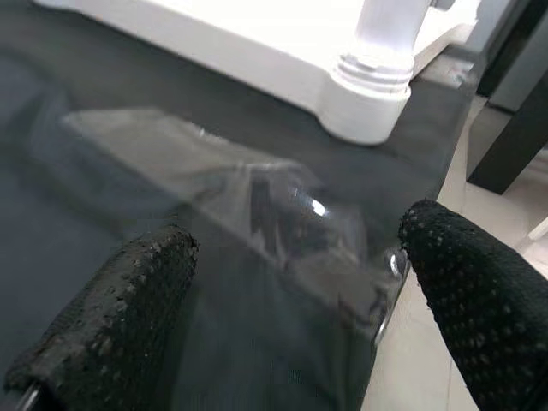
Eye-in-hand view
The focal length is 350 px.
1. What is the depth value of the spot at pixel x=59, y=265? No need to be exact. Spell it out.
five inches
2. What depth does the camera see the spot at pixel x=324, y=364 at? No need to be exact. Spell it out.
five inches
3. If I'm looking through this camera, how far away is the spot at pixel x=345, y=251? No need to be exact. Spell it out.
seven inches
